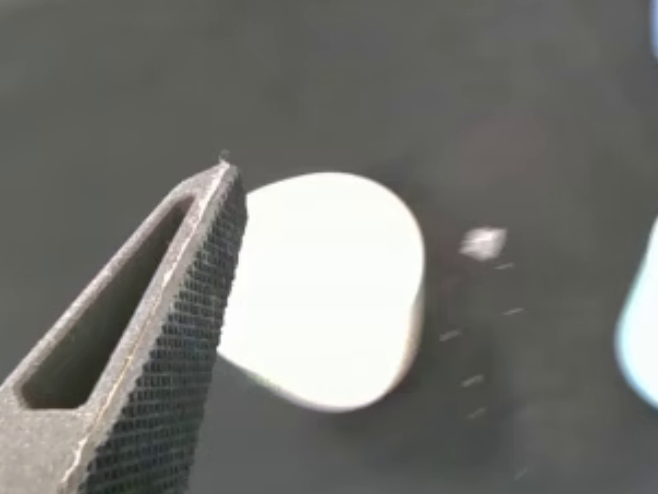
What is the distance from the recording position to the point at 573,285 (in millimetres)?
342

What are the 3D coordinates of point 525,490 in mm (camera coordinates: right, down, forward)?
(88, 109, 308)

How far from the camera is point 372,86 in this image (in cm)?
42.6

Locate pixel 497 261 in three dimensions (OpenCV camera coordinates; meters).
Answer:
(0.088, 0.007, 0.359)

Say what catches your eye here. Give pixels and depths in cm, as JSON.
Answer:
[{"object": "cream-white cup", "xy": [322, 289], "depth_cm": 28.2}]

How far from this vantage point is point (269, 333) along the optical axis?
0.908 ft

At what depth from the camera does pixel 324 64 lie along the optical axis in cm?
44.2

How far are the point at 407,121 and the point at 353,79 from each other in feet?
0.159

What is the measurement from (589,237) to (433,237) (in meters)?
0.081

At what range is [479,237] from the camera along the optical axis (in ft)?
1.206

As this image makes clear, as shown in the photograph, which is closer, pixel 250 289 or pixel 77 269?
pixel 250 289

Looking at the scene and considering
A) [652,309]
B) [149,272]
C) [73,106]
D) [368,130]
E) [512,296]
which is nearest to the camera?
[149,272]

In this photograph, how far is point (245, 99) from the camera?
0.443 meters

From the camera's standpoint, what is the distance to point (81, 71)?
19.37 inches

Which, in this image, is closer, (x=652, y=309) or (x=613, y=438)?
(x=652, y=309)

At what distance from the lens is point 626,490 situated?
29.7cm

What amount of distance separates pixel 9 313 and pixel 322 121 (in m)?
0.199

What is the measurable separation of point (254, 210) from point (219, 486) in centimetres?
13.8
